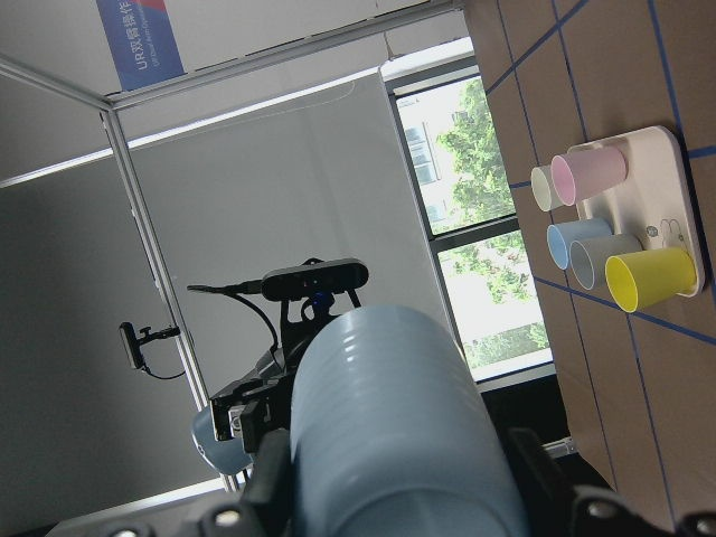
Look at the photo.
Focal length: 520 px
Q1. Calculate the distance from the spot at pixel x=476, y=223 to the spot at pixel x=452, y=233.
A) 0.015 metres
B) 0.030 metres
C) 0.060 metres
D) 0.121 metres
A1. D

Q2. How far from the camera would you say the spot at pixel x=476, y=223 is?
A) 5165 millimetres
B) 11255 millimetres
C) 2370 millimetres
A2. C

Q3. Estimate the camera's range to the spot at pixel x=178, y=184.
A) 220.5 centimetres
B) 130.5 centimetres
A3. A

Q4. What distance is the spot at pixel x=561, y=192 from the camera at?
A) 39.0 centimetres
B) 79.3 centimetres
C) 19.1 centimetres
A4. B

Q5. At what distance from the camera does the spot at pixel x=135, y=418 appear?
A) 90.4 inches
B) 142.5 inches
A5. A

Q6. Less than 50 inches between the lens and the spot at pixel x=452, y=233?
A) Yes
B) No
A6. B

